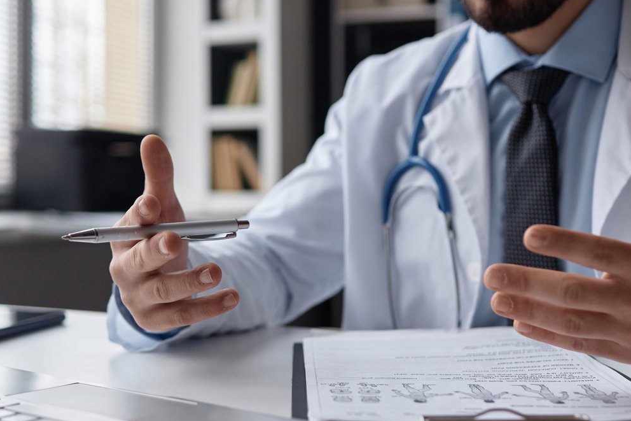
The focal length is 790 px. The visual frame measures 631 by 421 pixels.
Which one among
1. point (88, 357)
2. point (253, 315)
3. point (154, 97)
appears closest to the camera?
point (88, 357)

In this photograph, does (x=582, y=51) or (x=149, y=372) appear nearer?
(x=149, y=372)

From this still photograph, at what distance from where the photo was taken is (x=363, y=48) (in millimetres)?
3889

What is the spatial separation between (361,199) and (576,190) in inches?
13.1

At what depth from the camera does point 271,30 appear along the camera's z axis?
3.26 metres

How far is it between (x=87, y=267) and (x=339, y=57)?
6.00 ft

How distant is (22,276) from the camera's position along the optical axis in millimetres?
2206

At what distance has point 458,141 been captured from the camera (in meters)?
1.25

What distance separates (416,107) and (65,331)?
0.69m

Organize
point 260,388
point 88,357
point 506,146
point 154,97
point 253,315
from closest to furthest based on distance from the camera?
point 260,388 → point 88,357 → point 253,315 → point 506,146 → point 154,97

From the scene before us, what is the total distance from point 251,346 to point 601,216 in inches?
21.1

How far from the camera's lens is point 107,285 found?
2420 mm

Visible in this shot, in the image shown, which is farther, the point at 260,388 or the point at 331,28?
the point at 331,28

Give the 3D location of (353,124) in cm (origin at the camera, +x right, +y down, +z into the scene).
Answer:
(7, -15, 135)

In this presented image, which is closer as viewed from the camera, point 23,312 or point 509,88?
point 23,312

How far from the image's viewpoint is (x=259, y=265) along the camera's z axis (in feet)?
3.81

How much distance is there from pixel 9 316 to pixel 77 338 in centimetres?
14

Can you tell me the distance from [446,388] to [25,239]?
1.80m

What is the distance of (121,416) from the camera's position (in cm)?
53

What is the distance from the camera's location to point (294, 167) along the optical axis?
350 centimetres

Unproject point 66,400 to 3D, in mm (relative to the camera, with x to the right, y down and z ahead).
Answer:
(-184, 140, 577)

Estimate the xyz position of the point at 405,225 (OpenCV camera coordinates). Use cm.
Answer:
(15, 2, 128)

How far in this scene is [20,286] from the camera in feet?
7.23
